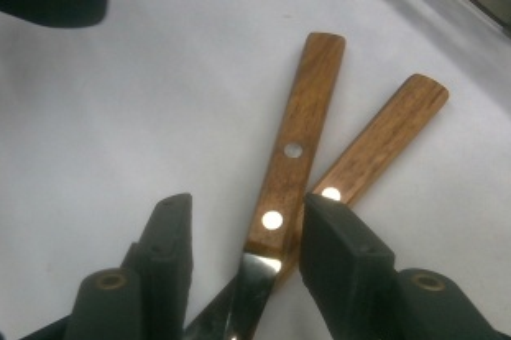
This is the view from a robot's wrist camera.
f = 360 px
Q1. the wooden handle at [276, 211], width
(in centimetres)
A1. Best guess: 1.3 centimetres.

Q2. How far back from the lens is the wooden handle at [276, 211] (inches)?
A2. Close to 4.4 inches.

